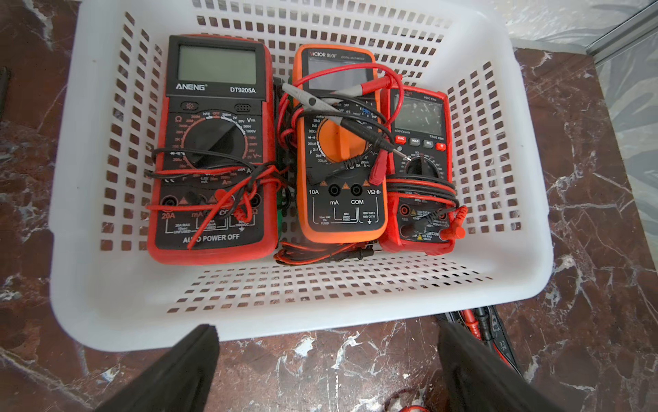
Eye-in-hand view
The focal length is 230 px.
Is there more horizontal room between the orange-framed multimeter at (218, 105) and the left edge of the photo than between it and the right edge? no
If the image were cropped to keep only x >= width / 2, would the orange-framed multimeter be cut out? yes
